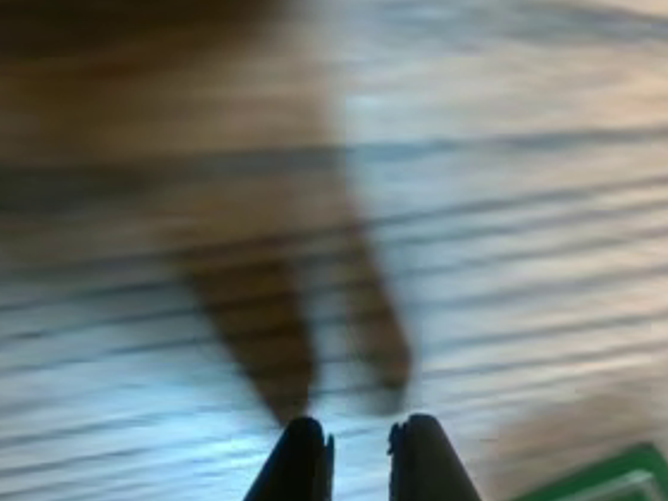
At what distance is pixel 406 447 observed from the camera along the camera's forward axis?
85mm

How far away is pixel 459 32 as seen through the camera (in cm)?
6.7

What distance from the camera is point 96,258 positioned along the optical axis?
7.6cm

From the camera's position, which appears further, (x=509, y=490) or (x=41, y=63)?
(x=509, y=490)

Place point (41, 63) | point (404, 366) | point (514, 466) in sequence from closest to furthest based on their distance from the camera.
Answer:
point (41, 63)
point (404, 366)
point (514, 466)

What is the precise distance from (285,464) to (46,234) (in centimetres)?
3.3

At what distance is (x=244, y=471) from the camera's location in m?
0.105

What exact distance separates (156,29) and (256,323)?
0.119 feet

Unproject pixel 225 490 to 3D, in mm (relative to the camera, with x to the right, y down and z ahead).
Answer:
(-14, 32, 107)

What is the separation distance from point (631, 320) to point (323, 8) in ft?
0.205

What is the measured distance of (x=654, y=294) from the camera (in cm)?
9.9

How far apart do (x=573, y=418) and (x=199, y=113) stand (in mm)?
75

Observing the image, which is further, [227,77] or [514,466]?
[514,466]

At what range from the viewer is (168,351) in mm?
86

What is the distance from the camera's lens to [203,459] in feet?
0.332

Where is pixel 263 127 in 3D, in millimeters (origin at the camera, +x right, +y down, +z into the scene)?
(-6, -11, 70)

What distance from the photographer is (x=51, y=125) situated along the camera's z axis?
2.56 inches

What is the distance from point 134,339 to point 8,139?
27 millimetres

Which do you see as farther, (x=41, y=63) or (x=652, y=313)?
(x=652, y=313)

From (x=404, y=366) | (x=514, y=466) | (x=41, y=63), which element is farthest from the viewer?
(x=514, y=466)

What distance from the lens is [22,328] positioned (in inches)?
3.13

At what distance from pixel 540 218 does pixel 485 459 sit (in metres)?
0.046

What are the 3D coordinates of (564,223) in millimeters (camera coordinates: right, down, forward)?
(26, -3, 86)
